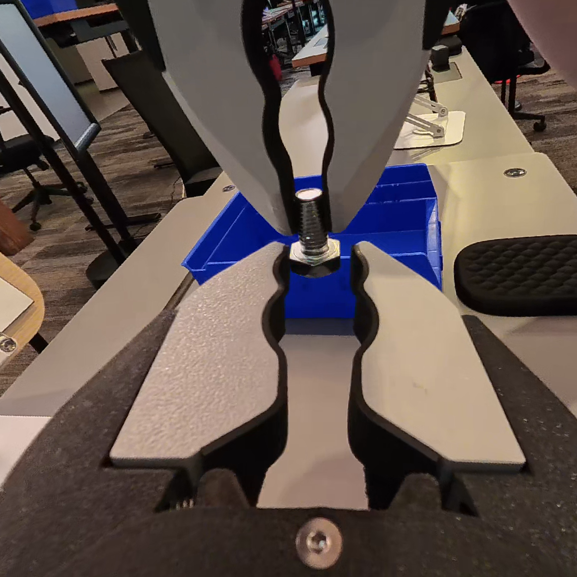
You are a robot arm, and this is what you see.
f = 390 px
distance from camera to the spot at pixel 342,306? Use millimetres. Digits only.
453
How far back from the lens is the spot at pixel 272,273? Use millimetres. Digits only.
110
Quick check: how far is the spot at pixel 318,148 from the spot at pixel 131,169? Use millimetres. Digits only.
3267
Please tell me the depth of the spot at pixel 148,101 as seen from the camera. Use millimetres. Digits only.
1314
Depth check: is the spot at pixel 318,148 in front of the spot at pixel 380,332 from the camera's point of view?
no
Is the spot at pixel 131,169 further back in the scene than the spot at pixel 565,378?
yes
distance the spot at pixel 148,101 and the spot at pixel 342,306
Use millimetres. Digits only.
1198
